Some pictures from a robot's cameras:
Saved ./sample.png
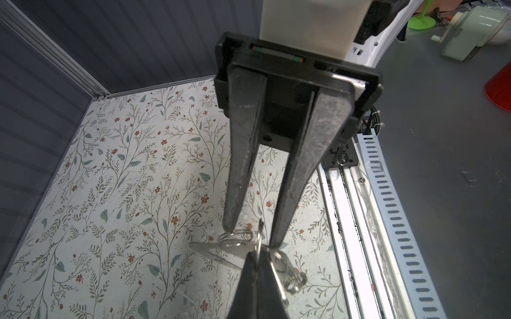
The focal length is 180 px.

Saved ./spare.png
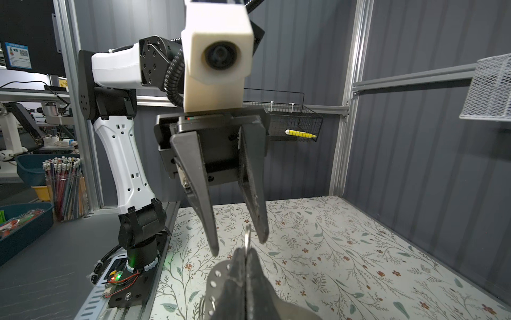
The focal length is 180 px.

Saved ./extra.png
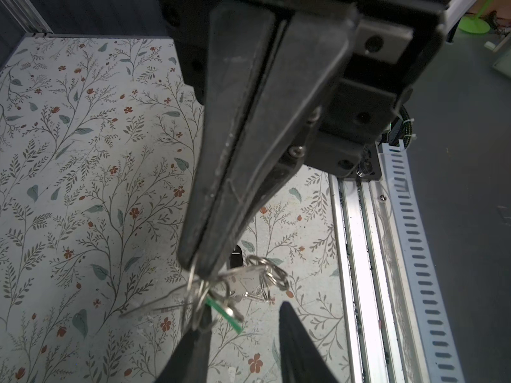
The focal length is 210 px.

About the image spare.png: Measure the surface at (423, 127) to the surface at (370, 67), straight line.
Approximately 29.7 cm
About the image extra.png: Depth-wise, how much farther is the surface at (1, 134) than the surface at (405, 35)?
Approximately 31.1 cm
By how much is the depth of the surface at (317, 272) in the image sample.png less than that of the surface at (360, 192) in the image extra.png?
6.2 cm
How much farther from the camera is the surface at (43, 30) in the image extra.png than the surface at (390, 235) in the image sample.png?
23.8 cm
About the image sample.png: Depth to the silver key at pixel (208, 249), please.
Approximately 34.7 cm
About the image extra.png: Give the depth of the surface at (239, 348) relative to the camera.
Approximately 27.1 cm
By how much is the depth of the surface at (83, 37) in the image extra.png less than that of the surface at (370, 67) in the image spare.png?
20.1 cm
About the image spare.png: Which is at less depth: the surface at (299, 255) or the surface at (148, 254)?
The surface at (148, 254)
